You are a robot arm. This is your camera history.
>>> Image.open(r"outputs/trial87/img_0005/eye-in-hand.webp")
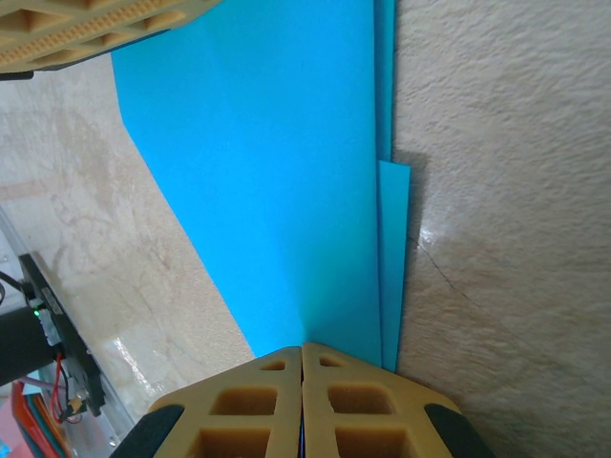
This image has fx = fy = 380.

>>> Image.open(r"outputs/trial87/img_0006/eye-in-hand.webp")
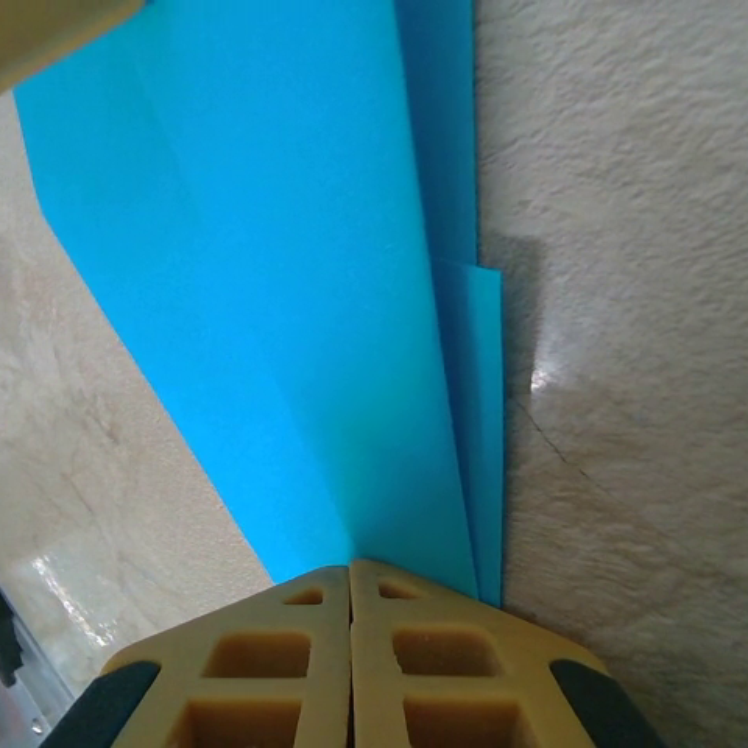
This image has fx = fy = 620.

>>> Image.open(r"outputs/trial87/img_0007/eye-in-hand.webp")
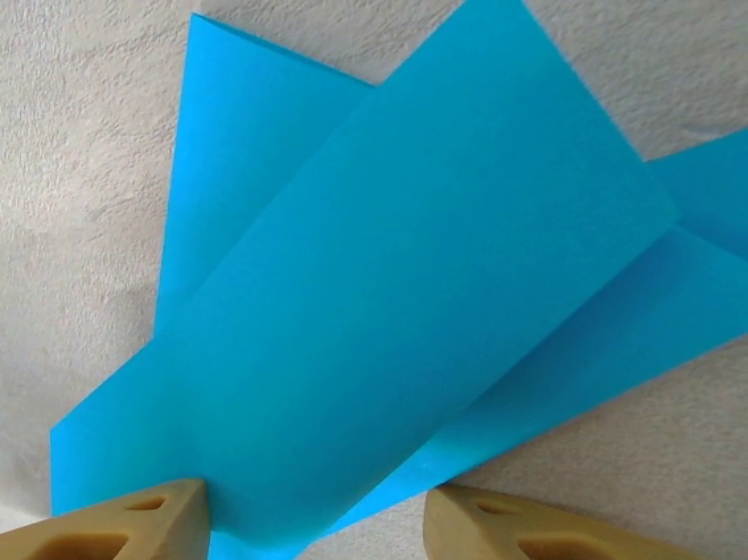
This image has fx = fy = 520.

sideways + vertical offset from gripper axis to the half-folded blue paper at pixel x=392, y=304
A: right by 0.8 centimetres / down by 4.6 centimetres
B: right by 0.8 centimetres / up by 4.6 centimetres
B

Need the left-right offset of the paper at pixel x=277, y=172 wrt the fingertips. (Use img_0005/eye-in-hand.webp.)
Left by 0.6 centimetres.

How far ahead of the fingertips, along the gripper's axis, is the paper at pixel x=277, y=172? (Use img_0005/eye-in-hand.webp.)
0.9 centimetres.

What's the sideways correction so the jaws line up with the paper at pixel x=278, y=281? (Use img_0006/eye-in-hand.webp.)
Left by 1.1 centimetres.

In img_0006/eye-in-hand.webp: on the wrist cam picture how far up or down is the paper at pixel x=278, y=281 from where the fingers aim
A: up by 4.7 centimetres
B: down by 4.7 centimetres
A

